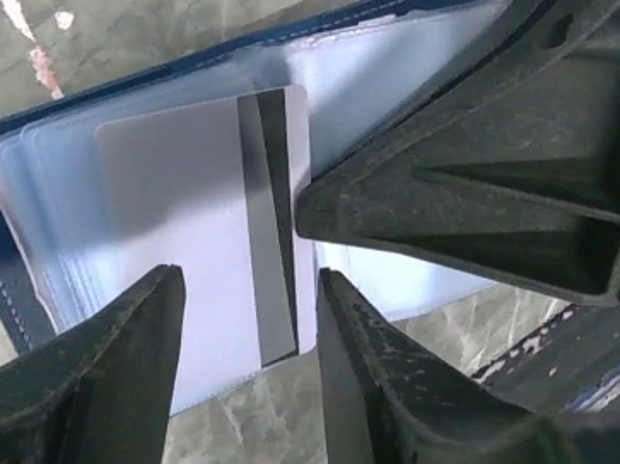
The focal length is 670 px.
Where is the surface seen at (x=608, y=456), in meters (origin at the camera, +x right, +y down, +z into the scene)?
(0.012, 0.009, 0.029)

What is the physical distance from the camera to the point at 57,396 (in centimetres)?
7.4

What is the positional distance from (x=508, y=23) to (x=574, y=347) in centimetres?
19.9

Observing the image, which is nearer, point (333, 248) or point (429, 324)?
point (333, 248)

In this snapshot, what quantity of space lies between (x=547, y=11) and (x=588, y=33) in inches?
0.93

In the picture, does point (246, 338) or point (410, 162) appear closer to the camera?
point (410, 162)

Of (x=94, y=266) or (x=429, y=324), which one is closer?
(x=94, y=266)

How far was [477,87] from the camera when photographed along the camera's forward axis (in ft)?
0.501

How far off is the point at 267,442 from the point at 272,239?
9.0 cm

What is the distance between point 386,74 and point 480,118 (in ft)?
0.123

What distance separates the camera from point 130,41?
15.7cm

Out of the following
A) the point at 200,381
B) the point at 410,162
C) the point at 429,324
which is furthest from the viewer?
the point at 429,324

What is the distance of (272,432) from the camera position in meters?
0.237

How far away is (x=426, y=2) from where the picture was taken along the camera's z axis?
0.627 ft

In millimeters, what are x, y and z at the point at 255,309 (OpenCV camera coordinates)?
(-16, 22, 191)

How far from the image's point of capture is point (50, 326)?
6.77 inches

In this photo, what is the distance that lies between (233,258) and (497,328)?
14.4 cm

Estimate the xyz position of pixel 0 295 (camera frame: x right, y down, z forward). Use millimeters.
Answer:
(-78, 16, 164)

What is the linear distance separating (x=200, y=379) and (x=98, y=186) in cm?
6.8

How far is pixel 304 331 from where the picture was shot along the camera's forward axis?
20.3 cm

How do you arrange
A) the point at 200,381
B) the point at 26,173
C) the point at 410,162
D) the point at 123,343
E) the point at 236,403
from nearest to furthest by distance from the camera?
the point at 123,343
the point at 26,173
the point at 410,162
the point at 200,381
the point at 236,403

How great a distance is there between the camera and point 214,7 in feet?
0.539

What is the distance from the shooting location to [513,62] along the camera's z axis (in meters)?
0.148
